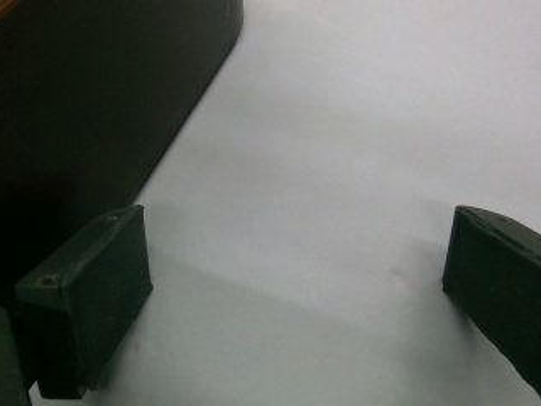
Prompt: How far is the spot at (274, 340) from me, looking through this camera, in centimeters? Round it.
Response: 12 centimetres

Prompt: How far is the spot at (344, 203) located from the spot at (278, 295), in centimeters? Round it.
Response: 4 centimetres

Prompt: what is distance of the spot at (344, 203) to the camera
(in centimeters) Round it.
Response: 14 centimetres

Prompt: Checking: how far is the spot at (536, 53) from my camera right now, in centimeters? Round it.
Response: 17 centimetres

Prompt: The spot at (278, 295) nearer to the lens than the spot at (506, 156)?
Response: yes

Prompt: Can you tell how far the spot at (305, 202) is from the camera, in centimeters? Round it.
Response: 14 centimetres

